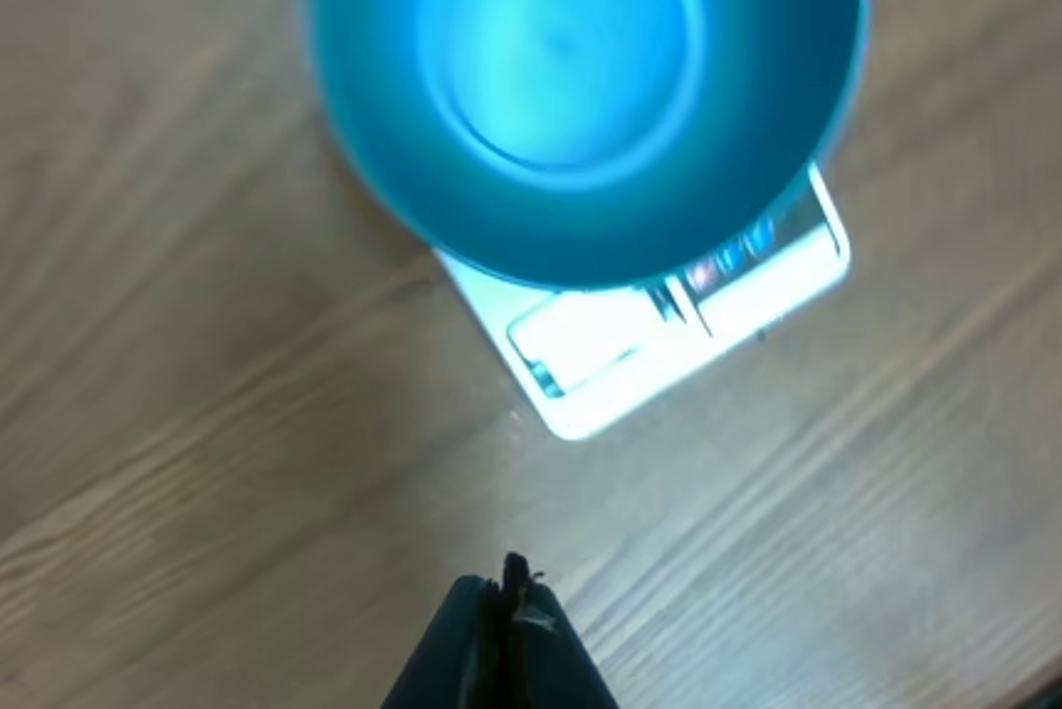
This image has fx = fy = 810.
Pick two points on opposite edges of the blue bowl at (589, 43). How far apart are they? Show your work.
True size ~ 16.3 cm
Edges: (324, 87), (853, 87)
Apparent size = 853 - 324 = 529 px
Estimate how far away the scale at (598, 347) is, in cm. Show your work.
True size ~ 15.9 cm
Edges: (501, 351), (848, 265)
Apparent size = sqrt((848 - 501)**2 + (351 - 265)**2) = 357 px
Distance = focal length * true size / apparent size = 810 * 15.9 / 357 = 36.1 cm
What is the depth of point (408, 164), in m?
0.28
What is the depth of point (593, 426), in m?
0.35
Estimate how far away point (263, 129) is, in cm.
33.2
